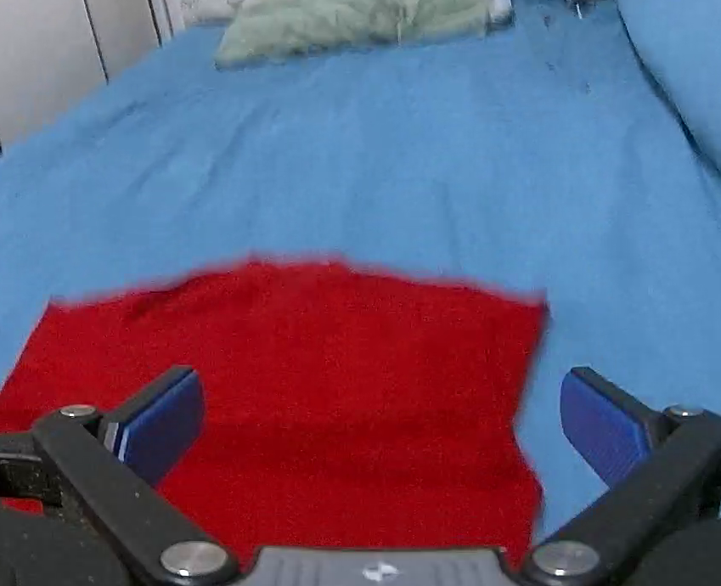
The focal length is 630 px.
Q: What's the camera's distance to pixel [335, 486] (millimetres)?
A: 396 millimetres, roughly.
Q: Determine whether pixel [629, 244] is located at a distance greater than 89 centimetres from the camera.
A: No.
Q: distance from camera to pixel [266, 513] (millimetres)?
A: The depth is 386 millimetres.
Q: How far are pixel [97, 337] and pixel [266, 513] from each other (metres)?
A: Somewhere around 0.310 metres.
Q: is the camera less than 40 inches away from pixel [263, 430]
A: Yes.
